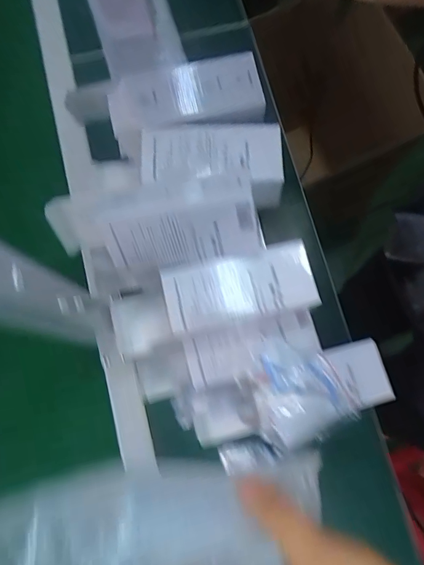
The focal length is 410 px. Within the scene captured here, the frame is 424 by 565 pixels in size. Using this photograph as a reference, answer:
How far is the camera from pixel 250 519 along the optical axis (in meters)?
0.230

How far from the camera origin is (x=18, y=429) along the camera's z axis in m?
0.598

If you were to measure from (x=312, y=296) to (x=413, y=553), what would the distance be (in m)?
0.582

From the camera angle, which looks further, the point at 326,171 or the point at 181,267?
the point at 326,171

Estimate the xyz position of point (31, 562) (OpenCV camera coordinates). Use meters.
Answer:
(-0.063, 0.099, 0.149)

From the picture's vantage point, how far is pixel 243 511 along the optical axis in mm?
231

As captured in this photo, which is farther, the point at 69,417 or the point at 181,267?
the point at 69,417

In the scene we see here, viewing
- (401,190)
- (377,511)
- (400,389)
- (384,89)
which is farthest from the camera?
(401,190)

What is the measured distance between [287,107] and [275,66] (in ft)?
0.362

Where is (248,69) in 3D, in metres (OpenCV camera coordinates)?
(0.045, -0.254, 0.484)

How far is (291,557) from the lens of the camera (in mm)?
217

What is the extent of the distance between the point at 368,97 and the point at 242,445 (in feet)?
2.612

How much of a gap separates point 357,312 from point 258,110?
0.489 m

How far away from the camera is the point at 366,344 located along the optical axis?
0.486m

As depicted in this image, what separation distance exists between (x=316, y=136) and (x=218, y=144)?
558 mm

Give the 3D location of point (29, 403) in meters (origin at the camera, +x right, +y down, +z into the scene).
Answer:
(-0.258, 0.172, 0.604)

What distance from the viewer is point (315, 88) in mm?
848

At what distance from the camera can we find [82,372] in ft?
1.972

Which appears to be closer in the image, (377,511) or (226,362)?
(226,362)

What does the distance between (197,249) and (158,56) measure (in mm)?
435

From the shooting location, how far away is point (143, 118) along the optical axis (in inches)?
19.39

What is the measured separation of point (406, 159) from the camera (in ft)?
3.459

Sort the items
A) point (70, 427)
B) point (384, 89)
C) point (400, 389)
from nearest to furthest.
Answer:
point (70, 427)
point (400, 389)
point (384, 89)
